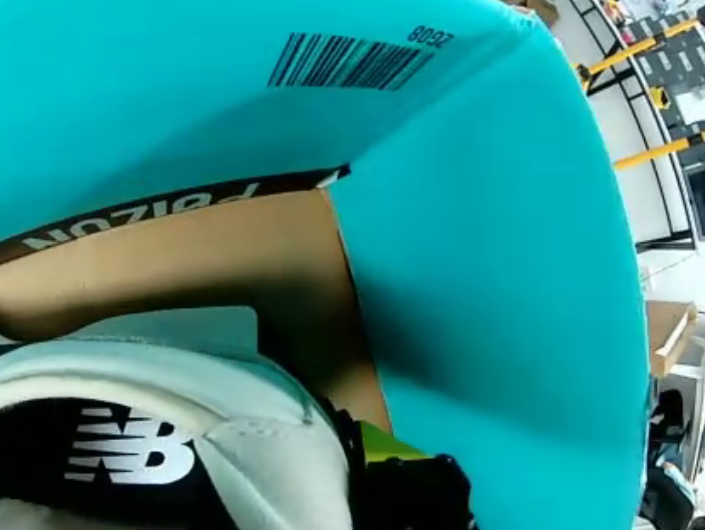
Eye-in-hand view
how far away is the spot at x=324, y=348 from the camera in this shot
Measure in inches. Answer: 7.4
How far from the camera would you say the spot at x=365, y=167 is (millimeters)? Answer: 161
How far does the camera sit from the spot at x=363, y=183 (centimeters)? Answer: 16.6
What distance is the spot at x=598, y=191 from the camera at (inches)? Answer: 3.0
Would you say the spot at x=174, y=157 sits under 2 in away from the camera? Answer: Nope.
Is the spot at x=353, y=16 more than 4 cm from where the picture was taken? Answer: Yep.
